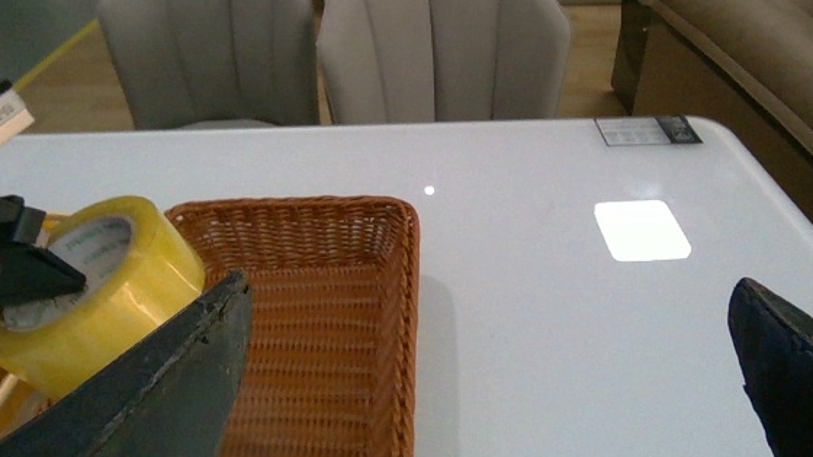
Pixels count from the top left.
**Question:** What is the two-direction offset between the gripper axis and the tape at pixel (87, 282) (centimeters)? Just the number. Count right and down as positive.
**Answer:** [-21.6, 15.8]

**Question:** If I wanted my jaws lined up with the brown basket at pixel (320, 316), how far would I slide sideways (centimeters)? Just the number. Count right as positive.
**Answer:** -11.7

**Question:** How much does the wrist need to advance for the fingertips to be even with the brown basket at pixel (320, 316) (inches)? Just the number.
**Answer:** 11.6

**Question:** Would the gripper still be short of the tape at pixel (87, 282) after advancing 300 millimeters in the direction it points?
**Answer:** no

